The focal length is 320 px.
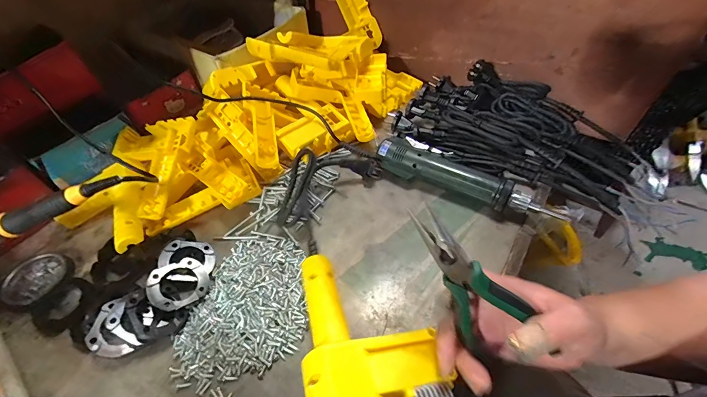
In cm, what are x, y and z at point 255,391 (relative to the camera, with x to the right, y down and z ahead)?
(-9.1, 18.0, 30.3)

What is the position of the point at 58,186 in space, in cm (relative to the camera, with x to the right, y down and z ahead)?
(-41.5, -1.7, 45.6)

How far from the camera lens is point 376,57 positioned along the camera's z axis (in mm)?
593

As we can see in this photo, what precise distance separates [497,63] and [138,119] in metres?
0.598

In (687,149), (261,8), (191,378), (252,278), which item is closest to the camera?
(191,378)

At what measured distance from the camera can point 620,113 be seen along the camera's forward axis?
0.518 m

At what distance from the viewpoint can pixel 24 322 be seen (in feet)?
1.183

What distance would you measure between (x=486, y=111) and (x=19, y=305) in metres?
0.654

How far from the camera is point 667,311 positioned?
288mm

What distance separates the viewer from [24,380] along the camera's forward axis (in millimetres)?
319

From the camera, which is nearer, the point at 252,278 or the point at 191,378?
the point at 191,378

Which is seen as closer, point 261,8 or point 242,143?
point 242,143

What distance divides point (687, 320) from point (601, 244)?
54.62 inches

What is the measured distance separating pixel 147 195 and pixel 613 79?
0.689 metres

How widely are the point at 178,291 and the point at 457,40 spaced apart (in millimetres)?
571

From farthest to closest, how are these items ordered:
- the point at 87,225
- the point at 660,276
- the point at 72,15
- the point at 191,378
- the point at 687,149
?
the point at 687,149 → the point at 660,276 → the point at 72,15 → the point at 87,225 → the point at 191,378

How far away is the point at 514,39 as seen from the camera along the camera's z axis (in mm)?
527

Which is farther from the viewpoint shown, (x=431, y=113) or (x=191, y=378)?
(x=431, y=113)

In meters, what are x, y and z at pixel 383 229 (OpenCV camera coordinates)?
(0.039, 0.039, 0.415)

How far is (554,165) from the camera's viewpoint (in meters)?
0.459

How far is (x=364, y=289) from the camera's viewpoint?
1.179 ft

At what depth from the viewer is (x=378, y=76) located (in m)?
0.555

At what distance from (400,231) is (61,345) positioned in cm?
39.1
